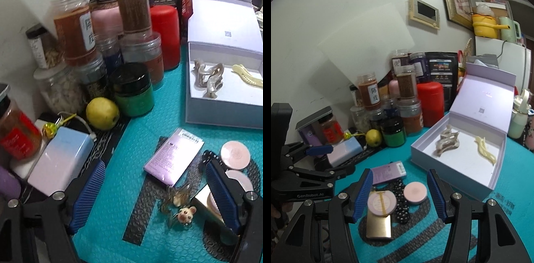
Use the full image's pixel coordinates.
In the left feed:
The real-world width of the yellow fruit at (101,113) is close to 6 centimeters.
